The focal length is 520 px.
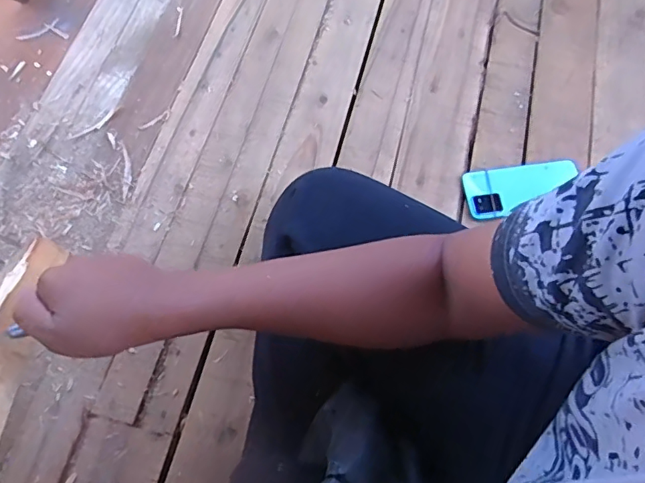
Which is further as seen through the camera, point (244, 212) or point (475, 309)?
point (244, 212)

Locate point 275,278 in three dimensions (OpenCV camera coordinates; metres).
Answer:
(-0.037, 0.029, 0.414)

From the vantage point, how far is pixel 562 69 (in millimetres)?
846

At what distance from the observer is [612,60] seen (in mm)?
874

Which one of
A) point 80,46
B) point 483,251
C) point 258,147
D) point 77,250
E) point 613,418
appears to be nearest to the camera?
point 613,418

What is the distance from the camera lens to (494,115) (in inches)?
31.46

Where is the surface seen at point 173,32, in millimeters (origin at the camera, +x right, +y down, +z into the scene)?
(-243, -340, 849)

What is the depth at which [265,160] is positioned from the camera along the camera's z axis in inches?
30.04

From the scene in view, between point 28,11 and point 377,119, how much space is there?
62.2cm

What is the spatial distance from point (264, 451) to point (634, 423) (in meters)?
0.358

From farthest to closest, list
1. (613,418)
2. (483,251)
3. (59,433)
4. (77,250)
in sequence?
(77,250) → (59,433) → (483,251) → (613,418)

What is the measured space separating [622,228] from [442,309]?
0.599 feet

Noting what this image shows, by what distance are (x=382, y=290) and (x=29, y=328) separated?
0.273 metres

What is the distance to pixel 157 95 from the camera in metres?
0.801

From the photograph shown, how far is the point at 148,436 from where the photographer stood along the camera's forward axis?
0.608 m

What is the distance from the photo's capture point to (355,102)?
814 mm

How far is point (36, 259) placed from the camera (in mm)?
568

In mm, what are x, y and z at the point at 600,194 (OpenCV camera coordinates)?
(152, -26, 285)

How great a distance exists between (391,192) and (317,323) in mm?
222

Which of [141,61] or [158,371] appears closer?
[158,371]

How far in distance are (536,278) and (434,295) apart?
111 millimetres

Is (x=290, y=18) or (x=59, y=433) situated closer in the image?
(x=59, y=433)

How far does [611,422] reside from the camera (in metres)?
0.275
